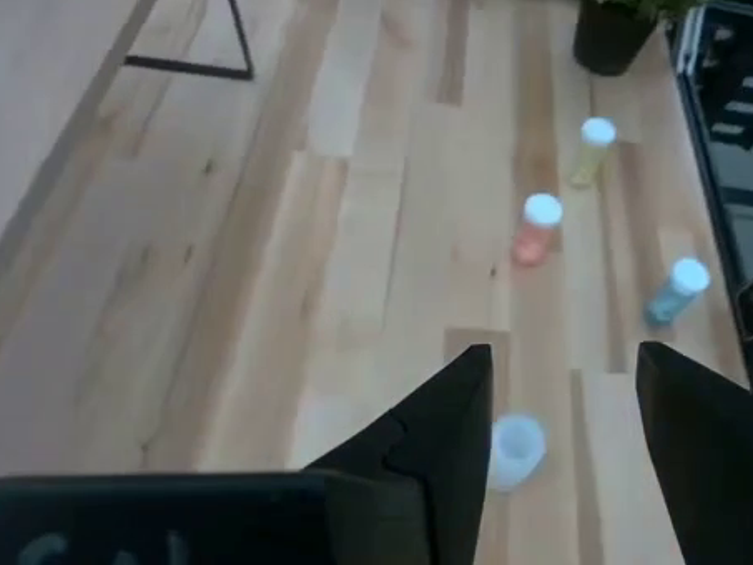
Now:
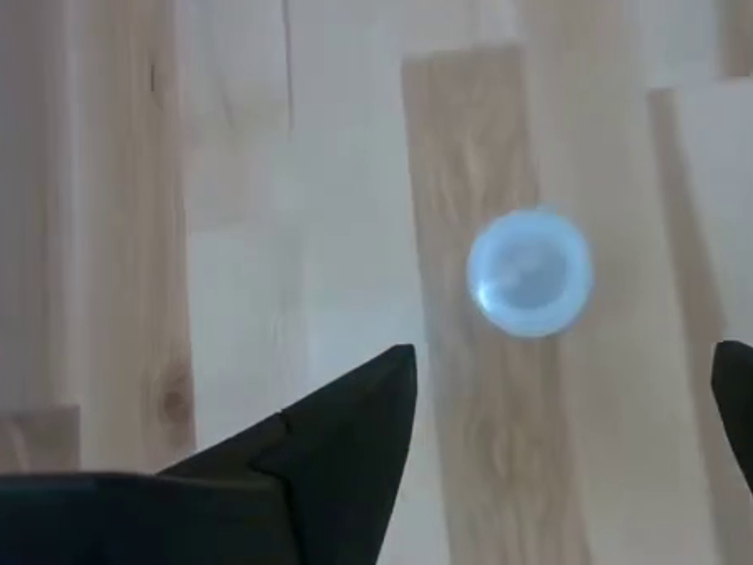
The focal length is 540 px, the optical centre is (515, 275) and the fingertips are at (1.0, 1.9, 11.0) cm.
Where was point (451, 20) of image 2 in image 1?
[475, 312]
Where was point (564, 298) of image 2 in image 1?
[529, 458]
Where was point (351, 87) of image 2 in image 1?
[415, 335]
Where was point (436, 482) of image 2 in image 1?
out of view
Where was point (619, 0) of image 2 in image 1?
[561, 321]
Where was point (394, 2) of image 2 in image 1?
[447, 297]
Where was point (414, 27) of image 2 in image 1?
[455, 312]
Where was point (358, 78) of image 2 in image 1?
[420, 331]
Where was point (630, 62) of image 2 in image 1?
[562, 352]
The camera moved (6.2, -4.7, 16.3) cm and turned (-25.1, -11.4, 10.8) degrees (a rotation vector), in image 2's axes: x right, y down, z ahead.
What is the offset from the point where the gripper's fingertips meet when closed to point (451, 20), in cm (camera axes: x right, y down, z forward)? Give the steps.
In image 1: (475, 312)
Lens distortion: small
Without the rotation = (475, 312) rotated by (25.1, 11.4, -10.8) degrees = (569, 63)
Shift in x = 569 − 451 = 118 px
Pixels from centre = 569 − 515 = 54 px
Depth = (focal length × move right − pixels from centre × move ahead) / shift = (540 × 6.2 − 54 × 16.3) / 118 = (3348 − 880.2) / 118 = 2467.8 / 118 = 20.9 cm
Right of the camera = (x − centre x) × depth / focal length = (451 − 515) × 20.9 / 540 = -2.5 cm
Down from the camera = (y − centre y) × depth / focal length = (20 − 275) × 20.9 / 540 = -9.9 cm
From the fingertips = (right, down, depth) − fingertips = (-2.5, -9.9, 20.9) − (1.0, 1.9, 11.0) = (-3.5, -11.8, 9.9) cm
Between the fingers? no
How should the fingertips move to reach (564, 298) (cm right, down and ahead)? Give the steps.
In image 1: (529, 458)
Lens distortion: small
Without the rotation = (529, 458) rotated by (25.1, 11.4, -10.8) degrees = (648, 201)
Shift in y = 201 − 298 = -97 px
Pixels from centre = 201 − 275 = -74 px
Depth = (focal length × move down − pixels from centre × move ahead) / shift = (540 × (-4.7) − (-74) × 16.3) / (-97) = (-2538 − (-1206.2)) / (-97) = -1331.8 / (-97) = 13.7 cm
Right of the camera = (x − centre x) × depth / focal length = (564 − 515) × 13.7 / 540 = 1.2 cm
Down from the camera = (y − centre y) × depth / focal length = (298 − 275) × 13.7 / 540 = 0.6 cm
From the fingertips = (right, down, depth) − fingertips = (1.2, 0.6, 13.7) − (1.0, 1.9, 11.0) = (0.2, -1.3, 2.7) cm
Between the fingers? no
